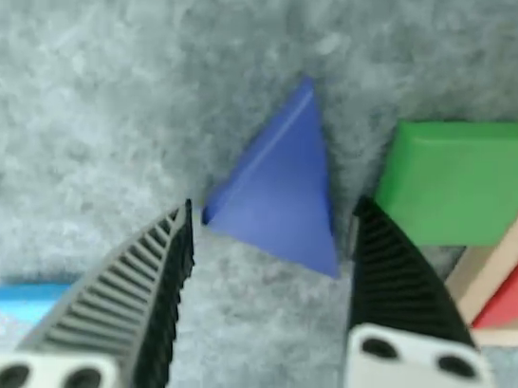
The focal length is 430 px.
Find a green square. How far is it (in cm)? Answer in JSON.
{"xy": [458, 179], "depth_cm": 10.4}
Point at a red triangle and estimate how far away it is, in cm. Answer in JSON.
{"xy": [517, 298], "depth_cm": 13.2}
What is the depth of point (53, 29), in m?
0.090
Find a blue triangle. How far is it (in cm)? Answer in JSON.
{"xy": [270, 205], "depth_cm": 11.0}
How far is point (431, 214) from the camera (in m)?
0.111
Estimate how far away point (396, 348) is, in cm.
7.3
